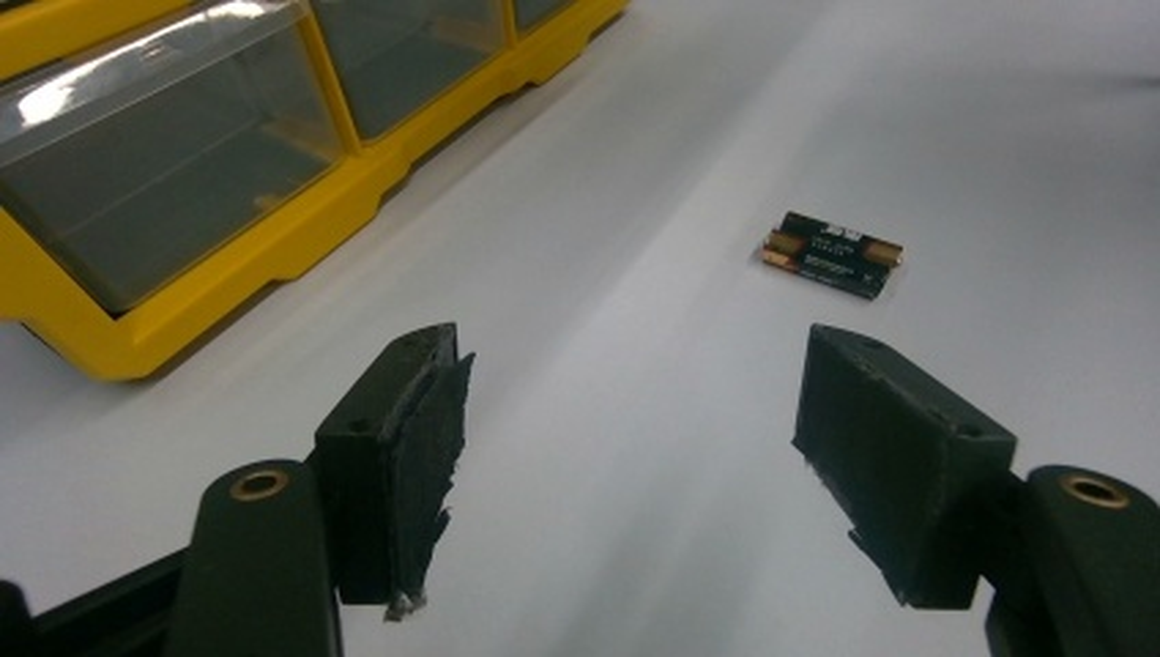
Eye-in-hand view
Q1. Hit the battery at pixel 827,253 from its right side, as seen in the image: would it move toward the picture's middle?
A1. Yes

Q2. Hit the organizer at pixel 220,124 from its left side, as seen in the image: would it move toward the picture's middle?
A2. Yes

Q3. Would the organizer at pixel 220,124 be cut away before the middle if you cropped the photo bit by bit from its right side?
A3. No

